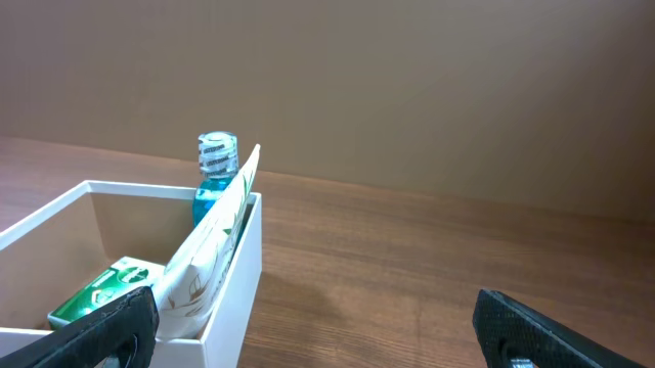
gap fingertips the teal bottle - 20.4 centimeters
